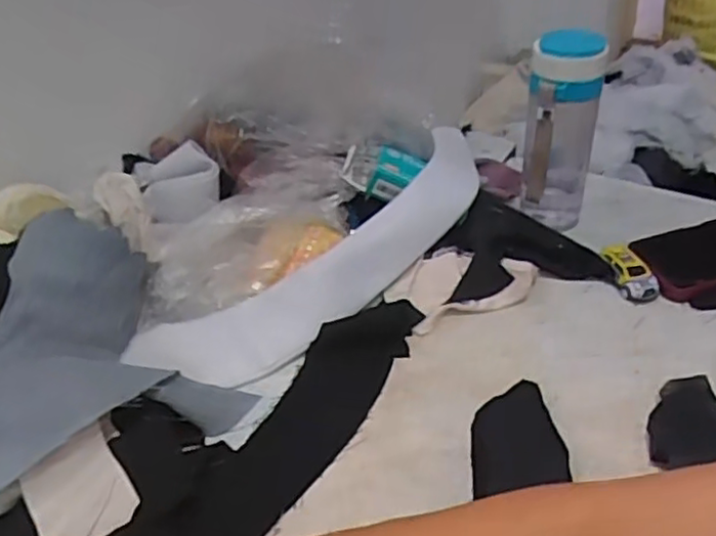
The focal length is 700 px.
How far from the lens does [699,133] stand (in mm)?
1461

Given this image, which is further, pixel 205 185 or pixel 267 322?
pixel 205 185

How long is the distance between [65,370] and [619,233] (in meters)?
0.498

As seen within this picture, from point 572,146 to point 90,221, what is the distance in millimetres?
438

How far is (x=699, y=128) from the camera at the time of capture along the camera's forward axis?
1458 millimetres

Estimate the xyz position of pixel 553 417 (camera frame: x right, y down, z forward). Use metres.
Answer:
(0.144, 0.110, 0.512)

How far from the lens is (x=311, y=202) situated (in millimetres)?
640

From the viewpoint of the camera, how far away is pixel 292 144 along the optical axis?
0.733 m

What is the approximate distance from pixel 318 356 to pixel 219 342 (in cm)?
7.9

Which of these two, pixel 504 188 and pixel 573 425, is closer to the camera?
pixel 573 425

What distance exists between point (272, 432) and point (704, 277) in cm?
39.1

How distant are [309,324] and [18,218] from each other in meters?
0.264

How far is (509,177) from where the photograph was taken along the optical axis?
778 mm

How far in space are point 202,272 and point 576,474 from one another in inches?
13.50

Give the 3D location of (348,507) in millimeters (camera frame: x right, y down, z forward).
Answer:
(-6, 161, 468)

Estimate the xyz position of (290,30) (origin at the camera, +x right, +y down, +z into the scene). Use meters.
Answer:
(-0.072, -0.254, 0.743)

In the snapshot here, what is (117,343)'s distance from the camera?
0.525 meters

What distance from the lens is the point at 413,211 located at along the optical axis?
0.663m

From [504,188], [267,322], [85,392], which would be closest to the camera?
[85,392]

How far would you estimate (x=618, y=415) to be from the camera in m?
0.512

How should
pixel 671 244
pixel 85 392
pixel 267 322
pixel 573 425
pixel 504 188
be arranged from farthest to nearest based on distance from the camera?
pixel 504 188 > pixel 671 244 > pixel 267 322 > pixel 573 425 > pixel 85 392

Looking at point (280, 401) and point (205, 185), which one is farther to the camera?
point (205, 185)

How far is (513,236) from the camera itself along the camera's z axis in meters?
0.662
